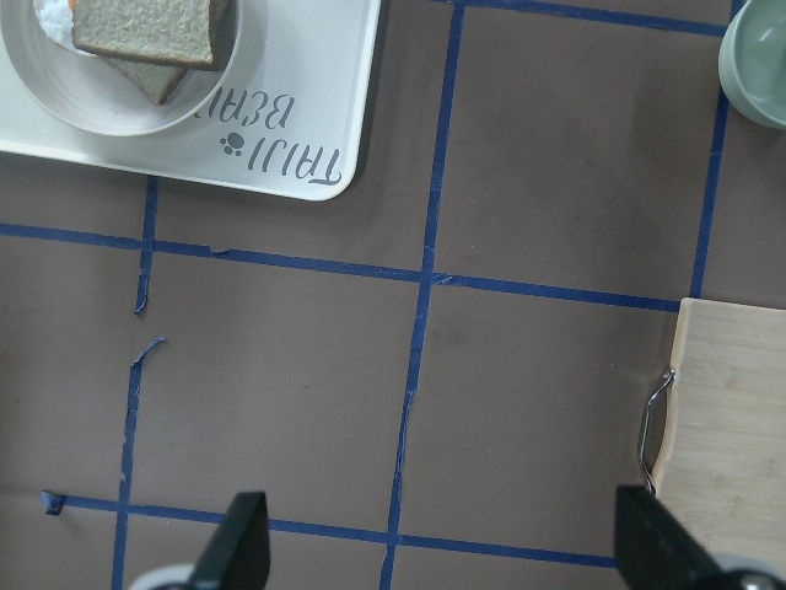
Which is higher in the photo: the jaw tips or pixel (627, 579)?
the jaw tips

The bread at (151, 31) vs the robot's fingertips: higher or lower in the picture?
higher

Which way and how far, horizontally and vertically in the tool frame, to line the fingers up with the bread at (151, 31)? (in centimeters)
20.3 to the left and 23.0 up

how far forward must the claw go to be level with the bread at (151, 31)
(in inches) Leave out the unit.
12.2

